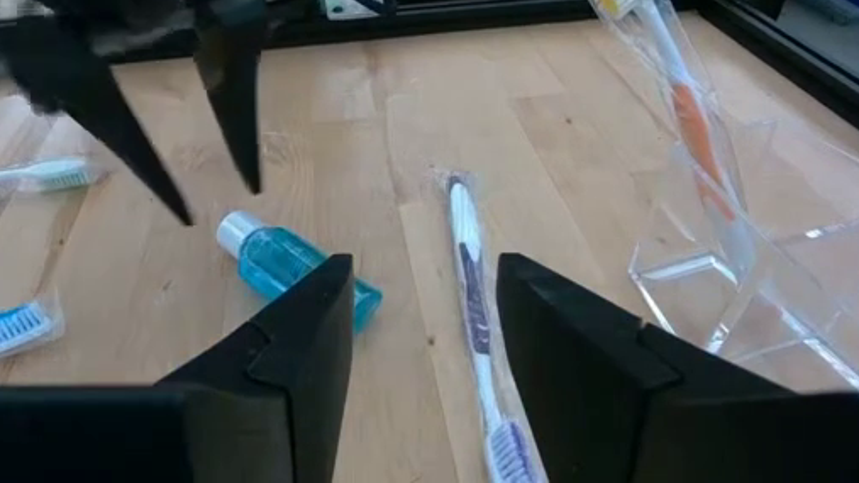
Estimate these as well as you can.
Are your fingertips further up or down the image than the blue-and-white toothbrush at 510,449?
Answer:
Up.
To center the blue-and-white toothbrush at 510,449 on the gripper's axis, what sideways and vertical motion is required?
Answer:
3.8 cm to the right, 10.1 cm down.
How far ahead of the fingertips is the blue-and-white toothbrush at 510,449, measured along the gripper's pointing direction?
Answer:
Around 5.1 cm.
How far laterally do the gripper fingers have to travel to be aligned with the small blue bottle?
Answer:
5.6 cm to the left.
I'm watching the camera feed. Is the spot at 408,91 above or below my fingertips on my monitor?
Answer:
Above.
